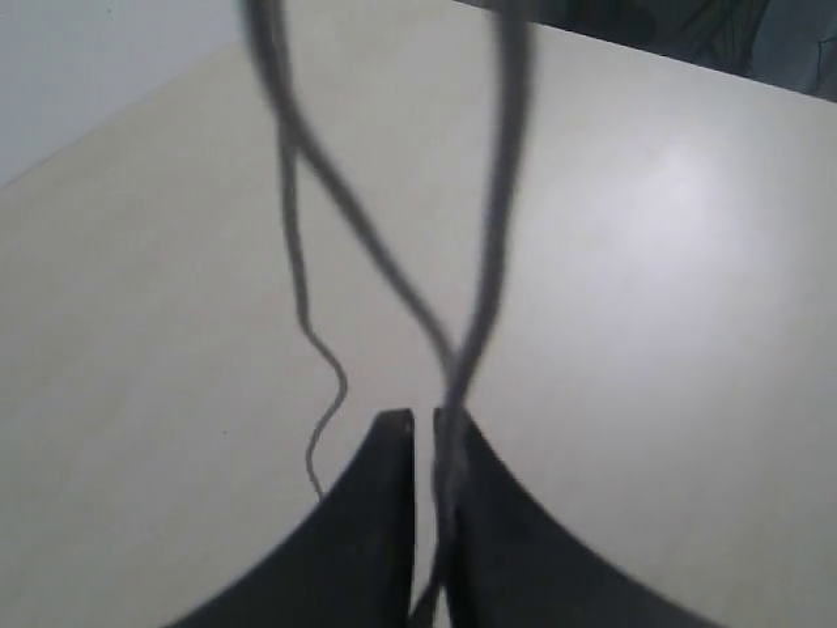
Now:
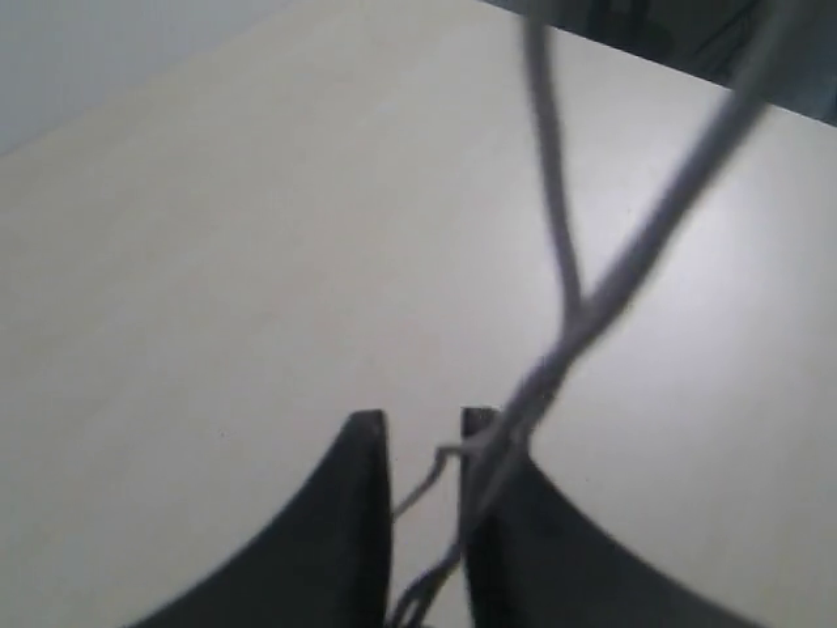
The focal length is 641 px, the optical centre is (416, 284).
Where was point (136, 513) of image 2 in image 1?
[148, 510]
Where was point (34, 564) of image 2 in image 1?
[57, 563]
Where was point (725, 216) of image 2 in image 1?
[695, 192]
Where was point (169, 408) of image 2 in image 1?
[173, 413]
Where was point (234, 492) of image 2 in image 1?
[238, 485]
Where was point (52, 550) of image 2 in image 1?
[73, 549]
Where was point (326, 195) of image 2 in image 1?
[310, 203]
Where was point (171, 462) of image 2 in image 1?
[178, 462]
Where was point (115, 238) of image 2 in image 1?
[113, 260]
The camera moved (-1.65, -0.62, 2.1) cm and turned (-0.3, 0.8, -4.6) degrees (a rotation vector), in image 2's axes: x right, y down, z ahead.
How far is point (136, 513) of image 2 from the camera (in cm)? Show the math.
Same point in image 1: (148, 510)
Lens distortion: small
With the camera's turn undone = (148, 510) rotated by (0.3, -0.8, 4.6) degrees = (121, 485)
Parallax in y = 485 − 513 = -28 px
Pixels from centre = 485 − 284 = 201 px
Depth = (focal length × move down − pixels from centre × move ahead) / parallax = (641 × (-0.62) − 201 × 2.1) / (-28) = (-397.42 − 422.1) / (-28) = -819.52 / (-28) = 29.3 cm
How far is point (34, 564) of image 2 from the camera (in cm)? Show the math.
Same point in image 1: (57, 563)
Lens distortion: small
With the camera's turn undone = (57, 563) rotated by (0.3, -0.8, 4.6) degrees = (25, 531)
Parallax in y = 531 − 564 = -33 px
Pixels from centre = 531 − 284 = 247 px
Depth = (focal length × move down − pixels from centre × move ahead) / parallax = (641 × (-0.62) − 247 × 2.1) / (-33) = (-397.42 − 518.7) / (-33) = -916.12 / (-33) = 27.8 cm
